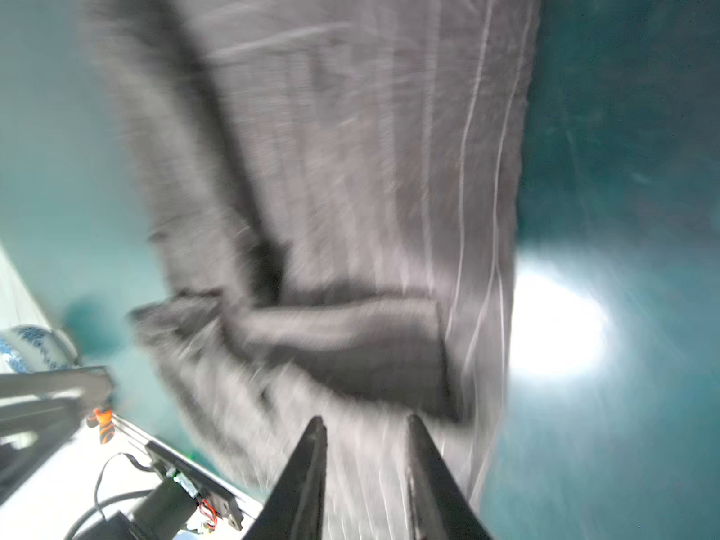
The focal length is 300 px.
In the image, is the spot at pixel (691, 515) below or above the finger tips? Below
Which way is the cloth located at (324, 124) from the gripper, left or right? Left
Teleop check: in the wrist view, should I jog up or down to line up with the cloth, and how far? 7.9 centimetres up
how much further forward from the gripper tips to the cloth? 7.2 centimetres
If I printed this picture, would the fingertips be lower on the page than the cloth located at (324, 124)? Yes
